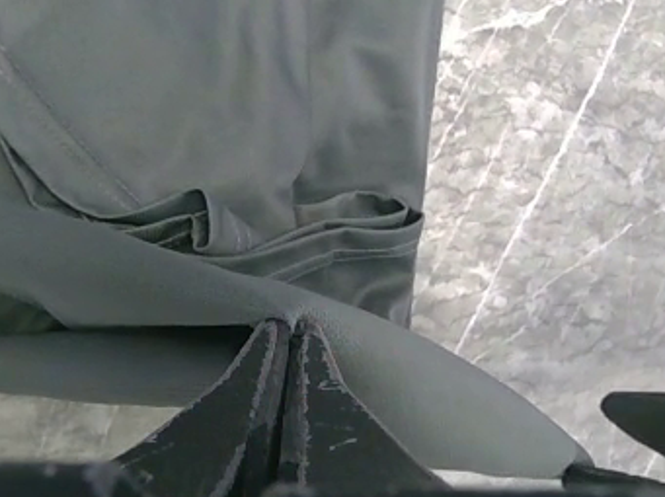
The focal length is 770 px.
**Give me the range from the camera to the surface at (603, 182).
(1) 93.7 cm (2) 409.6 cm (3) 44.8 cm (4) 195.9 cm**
(3) 44.8 cm

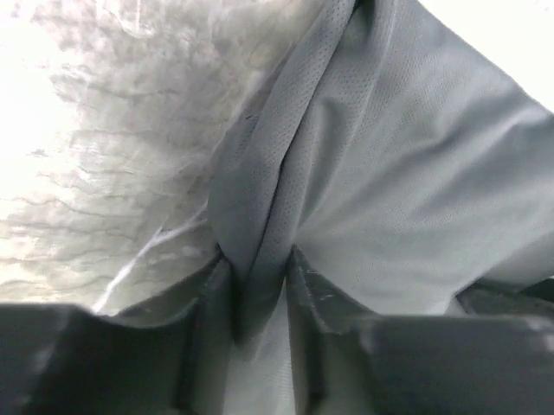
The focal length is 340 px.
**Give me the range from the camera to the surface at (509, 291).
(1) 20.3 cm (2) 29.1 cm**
(1) 20.3 cm

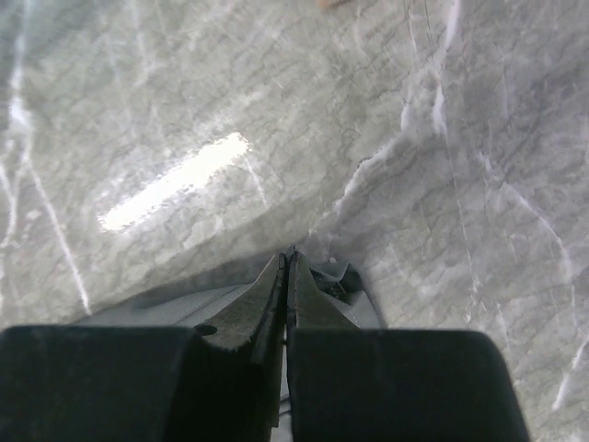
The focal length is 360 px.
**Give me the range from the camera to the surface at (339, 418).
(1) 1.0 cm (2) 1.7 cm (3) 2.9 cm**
(3) 2.9 cm

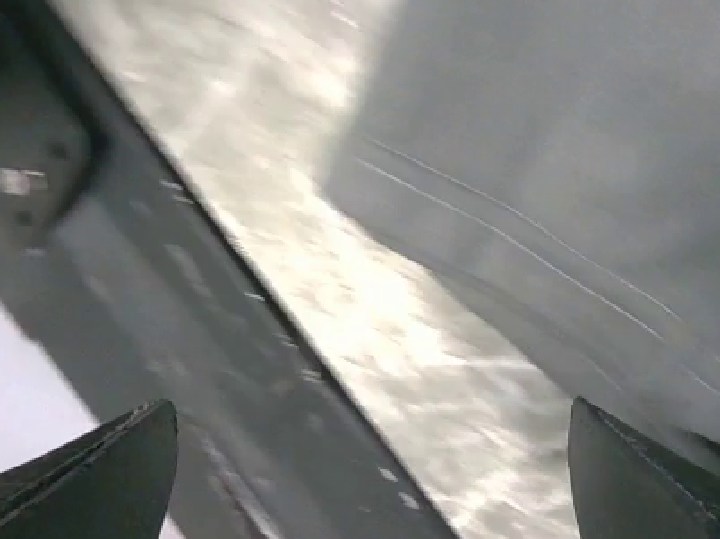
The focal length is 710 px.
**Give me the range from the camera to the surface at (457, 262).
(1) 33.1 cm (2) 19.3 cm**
(2) 19.3 cm

